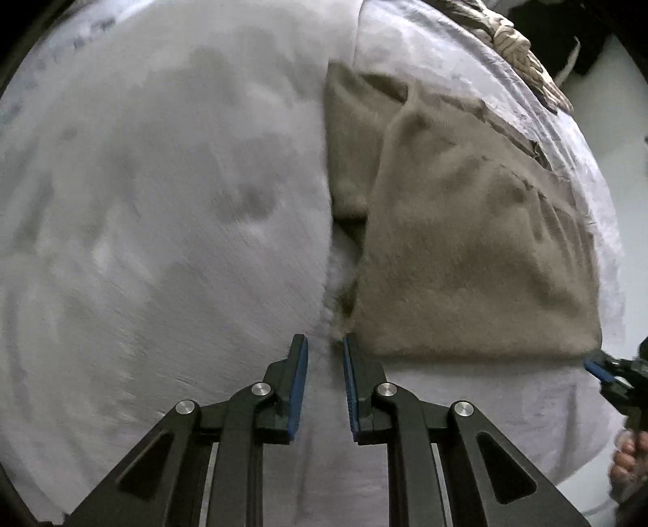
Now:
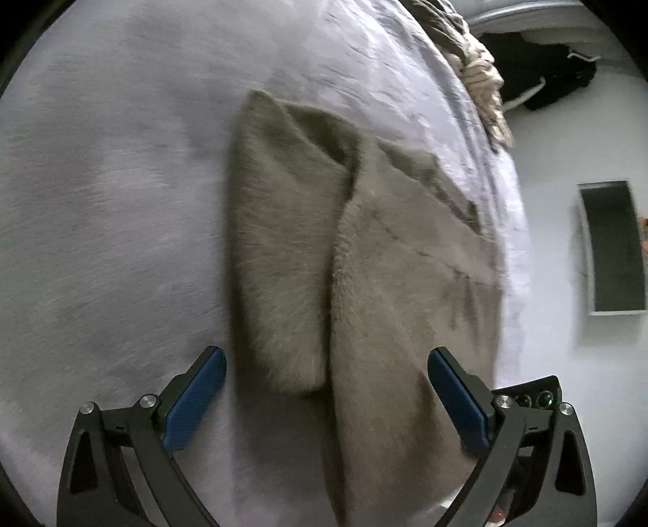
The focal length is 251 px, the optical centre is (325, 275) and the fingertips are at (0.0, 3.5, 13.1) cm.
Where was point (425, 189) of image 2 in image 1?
[476, 118]
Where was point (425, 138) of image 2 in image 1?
[471, 91]
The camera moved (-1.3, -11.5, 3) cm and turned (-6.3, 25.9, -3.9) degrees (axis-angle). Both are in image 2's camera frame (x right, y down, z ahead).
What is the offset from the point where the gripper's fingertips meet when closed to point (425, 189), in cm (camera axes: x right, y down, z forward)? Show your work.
Same point in image 1: (476, 118)
Lens distortion: too large to triangulate
Depth ~ 23.5 cm
Right of the camera ~ 10.4 cm
Down from the camera ~ -8.9 cm
Offset = (right, down, depth) - fingertips = (10.4, -8.9, 23.5) - (0.0, 3.5, 13.1) = (10.4, -12.4, 10.4) cm
Is that point where the fingertips would close? no
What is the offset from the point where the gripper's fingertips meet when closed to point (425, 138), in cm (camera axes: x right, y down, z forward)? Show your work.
Same point in image 1: (471, 91)
Lens distortion: too large to triangulate
Depth ~ 24.2 cm
Right of the camera ~ 11.6 cm
Down from the camera ~ -15.8 cm
Offset = (right, down, depth) - fingertips = (11.6, -15.8, 24.2) - (0.0, 3.5, 13.1) = (11.6, -19.3, 11.1) cm
Is that point where the fingertips would close? no
